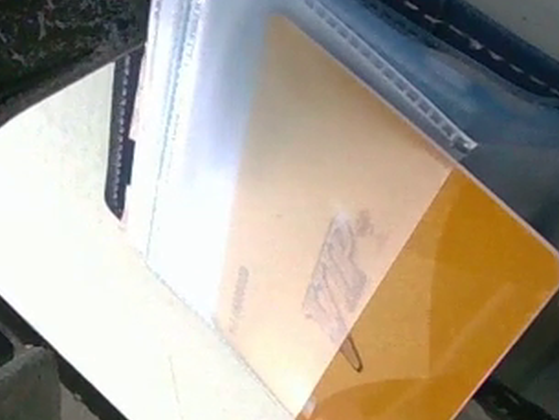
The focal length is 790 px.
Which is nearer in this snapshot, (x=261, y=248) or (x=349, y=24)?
(x=349, y=24)

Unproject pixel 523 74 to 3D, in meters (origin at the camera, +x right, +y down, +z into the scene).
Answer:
(0.031, -0.017, 0.104)

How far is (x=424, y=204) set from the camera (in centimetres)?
10.3

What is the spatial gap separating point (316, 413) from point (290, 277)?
0.089 feet

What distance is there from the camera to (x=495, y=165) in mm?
97

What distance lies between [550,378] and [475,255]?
0.03 m

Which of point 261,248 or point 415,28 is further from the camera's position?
point 261,248

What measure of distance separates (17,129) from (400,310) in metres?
0.14

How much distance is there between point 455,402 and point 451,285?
0.064 feet

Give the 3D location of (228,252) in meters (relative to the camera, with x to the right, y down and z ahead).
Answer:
(-0.009, 0.008, 0.141)

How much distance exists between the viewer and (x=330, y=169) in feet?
0.37

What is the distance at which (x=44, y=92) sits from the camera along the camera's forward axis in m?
0.13

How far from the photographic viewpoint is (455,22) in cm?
10.6

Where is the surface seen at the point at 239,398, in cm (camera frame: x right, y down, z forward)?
(-1.1, 5.3, 21.7)

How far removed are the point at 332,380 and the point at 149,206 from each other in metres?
0.05

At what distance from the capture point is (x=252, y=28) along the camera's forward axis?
0.12 meters

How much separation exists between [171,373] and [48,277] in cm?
5.7

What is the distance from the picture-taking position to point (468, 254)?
0.10m

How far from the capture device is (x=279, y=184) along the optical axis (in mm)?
123

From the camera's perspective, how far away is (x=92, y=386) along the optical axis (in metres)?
0.30
